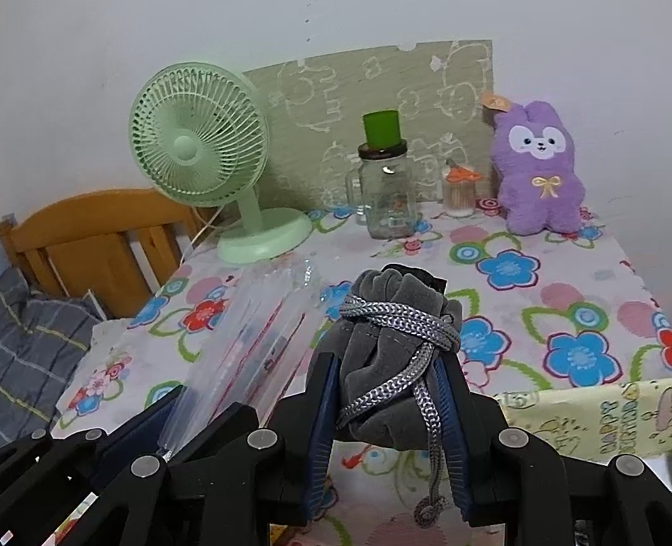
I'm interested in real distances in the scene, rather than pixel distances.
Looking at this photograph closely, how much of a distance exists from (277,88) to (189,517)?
693 mm

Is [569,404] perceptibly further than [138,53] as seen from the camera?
No

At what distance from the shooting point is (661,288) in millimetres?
664

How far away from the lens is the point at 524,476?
0.202 feet

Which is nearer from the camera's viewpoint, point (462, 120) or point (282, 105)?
point (462, 120)

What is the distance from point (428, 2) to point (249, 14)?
31.1 centimetres

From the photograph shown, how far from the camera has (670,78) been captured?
0.437m

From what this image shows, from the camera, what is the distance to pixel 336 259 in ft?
1.883

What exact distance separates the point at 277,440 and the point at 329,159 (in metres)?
0.665

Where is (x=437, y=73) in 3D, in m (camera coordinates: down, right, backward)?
(-0.332, 0.160, -0.568)

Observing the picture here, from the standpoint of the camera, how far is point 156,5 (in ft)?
1.897

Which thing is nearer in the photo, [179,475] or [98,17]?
[179,475]

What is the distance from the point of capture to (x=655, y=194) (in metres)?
0.563

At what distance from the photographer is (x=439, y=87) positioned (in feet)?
1.906

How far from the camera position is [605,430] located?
188mm

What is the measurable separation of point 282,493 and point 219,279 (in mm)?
553

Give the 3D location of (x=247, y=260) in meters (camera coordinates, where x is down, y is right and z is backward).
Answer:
(-0.020, -0.145, -0.625)
